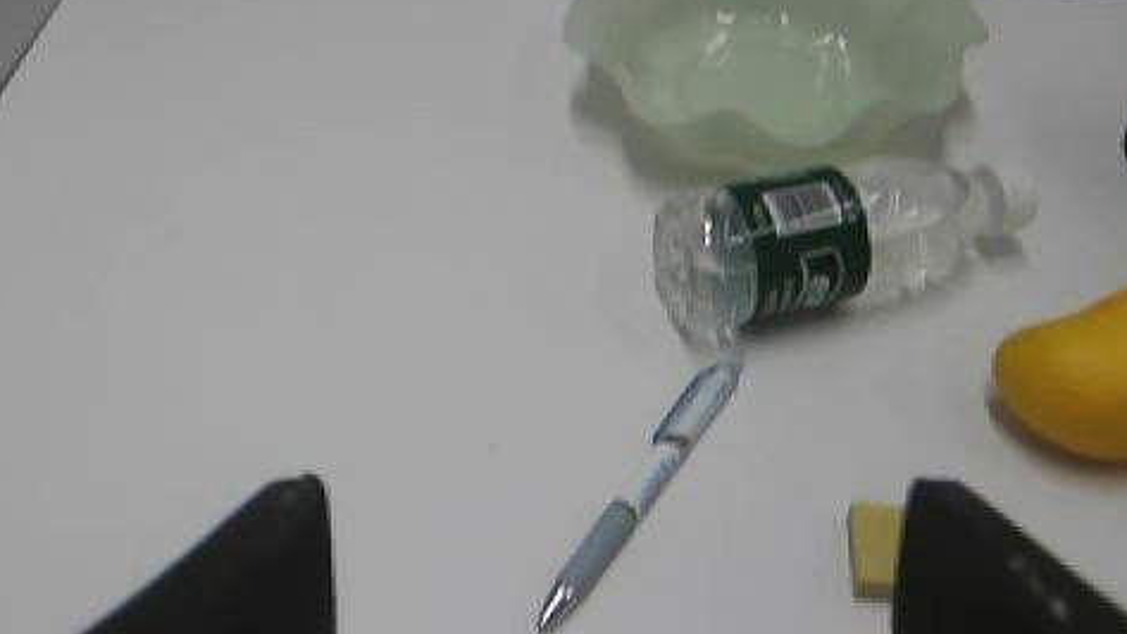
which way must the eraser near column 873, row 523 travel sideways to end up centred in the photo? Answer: left
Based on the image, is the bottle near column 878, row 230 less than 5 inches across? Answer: yes
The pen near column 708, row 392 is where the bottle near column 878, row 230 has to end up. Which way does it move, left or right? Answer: left
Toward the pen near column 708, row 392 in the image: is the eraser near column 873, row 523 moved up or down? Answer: up
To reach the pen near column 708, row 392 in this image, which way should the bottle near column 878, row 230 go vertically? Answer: down
